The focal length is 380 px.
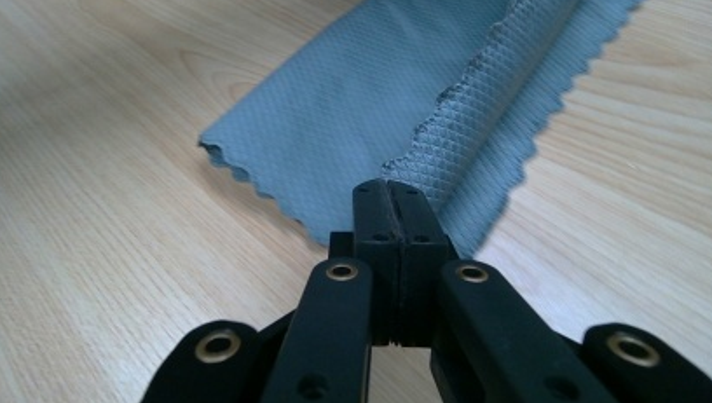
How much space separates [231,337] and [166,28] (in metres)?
0.22

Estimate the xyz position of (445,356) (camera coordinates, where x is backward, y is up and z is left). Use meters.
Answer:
(-0.072, -0.029, -0.017)

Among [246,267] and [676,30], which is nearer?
[246,267]

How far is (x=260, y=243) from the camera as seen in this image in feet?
0.44

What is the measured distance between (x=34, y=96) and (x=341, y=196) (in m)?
0.18

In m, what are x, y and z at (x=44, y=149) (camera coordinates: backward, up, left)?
(-0.172, 0.024, 0.143)

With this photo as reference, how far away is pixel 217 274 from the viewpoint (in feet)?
0.42

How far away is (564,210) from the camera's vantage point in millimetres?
128

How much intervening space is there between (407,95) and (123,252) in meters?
0.13

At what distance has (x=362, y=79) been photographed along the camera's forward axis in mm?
171

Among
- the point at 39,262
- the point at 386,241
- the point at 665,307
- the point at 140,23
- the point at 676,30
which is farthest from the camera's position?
the point at 140,23

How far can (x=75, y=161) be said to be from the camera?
16.5 centimetres

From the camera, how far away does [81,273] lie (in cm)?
13.4

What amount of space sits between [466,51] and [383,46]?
0.128ft

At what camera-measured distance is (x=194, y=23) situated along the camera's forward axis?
0.710 feet

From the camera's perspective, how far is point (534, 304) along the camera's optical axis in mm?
112

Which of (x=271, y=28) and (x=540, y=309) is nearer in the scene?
(x=540, y=309)

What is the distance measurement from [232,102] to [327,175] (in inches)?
2.58

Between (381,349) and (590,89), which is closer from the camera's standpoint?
(381,349)

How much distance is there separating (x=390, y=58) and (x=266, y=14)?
0.09 meters

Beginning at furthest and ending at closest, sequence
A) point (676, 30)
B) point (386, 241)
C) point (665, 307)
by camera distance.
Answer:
point (676, 30)
point (665, 307)
point (386, 241)

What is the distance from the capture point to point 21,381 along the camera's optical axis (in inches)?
4.56

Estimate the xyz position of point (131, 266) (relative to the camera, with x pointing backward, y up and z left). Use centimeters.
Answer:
(-13.4, -2.3, 8.0)
